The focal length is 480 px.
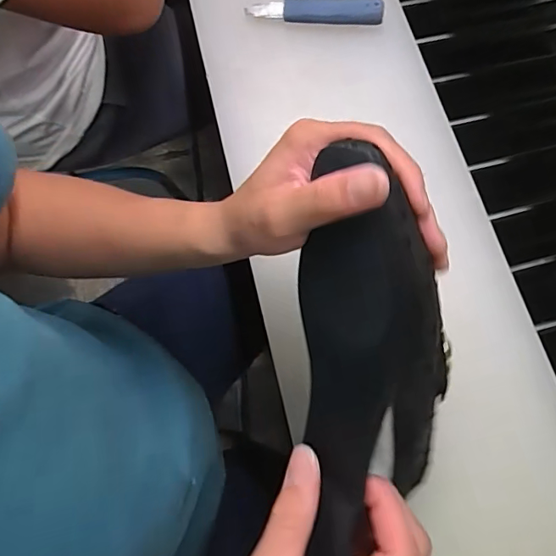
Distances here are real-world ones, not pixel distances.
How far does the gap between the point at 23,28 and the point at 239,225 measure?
429 mm

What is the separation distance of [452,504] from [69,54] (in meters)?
0.635

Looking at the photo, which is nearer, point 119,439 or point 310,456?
point 310,456

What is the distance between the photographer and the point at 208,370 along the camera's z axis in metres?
0.658

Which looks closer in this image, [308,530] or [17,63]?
[308,530]

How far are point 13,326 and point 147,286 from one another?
1.115 ft

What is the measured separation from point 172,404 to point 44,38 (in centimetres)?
44.2

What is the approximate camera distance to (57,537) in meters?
0.275

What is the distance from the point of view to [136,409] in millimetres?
384

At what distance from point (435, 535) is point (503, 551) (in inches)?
2.09

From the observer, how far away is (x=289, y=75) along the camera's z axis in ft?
1.674

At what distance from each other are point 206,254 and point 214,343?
0.332 m

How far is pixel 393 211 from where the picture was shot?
251mm

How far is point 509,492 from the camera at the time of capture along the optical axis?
1.355ft

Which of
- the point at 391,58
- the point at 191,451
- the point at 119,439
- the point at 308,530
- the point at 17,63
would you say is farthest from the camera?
the point at 17,63

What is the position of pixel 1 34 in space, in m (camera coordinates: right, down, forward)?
(-0.301, -0.272, 0.530)

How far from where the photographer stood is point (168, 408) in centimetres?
41.8

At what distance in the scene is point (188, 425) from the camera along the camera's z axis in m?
0.425

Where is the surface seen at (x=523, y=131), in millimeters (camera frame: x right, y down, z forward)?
(299, -178, 527)

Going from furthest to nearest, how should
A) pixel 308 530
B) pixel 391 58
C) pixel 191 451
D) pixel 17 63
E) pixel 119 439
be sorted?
pixel 17 63 > pixel 391 58 > pixel 191 451 > pixel 119 439 > pixel 308 530

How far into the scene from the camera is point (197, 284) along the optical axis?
0.646 m

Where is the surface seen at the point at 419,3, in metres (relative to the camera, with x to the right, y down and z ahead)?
(0.195, -0.376, 0.587)

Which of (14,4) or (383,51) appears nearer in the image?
(14,4)
